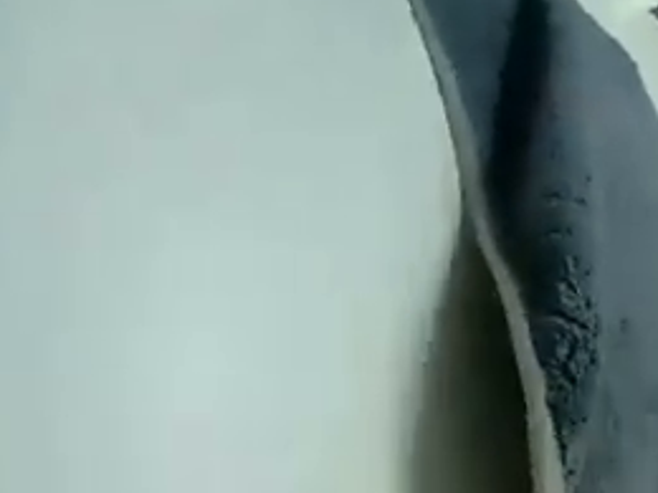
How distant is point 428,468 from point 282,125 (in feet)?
0.358

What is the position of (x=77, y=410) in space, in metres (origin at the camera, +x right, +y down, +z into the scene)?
(-0.053, 0.029, 0.097)

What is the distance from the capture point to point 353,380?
135 millimetres

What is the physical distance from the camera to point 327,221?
6.15 inches

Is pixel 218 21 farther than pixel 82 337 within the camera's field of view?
Yes

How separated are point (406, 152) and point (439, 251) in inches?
1.57

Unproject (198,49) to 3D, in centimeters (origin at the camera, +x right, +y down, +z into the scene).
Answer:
(-4.5, -6.1, 15.9)

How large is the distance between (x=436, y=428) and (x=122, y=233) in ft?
0.320

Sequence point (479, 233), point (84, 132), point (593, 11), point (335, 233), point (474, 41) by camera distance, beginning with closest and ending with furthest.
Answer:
point (84, 132) < point (335, 233) < point (479, 233) < point (474, 41) < point (593, 11)

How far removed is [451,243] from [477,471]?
0.255ft

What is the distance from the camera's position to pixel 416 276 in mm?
165

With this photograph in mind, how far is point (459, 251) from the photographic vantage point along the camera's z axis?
7.14 inches

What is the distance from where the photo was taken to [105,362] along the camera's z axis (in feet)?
0.344

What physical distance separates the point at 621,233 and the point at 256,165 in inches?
7.12

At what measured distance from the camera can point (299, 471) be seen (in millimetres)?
115

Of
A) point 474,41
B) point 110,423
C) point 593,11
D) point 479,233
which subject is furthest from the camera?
point 593,11

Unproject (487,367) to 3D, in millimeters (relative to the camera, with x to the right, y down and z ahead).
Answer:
(50, 39, 162)

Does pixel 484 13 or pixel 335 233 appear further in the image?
pixel 484 13

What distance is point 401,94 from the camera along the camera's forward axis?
0.683 feet

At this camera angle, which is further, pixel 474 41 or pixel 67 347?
pixel 474 41

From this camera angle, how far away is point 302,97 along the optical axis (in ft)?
0.576

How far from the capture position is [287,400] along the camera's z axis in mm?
123

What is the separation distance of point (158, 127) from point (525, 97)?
0.169m
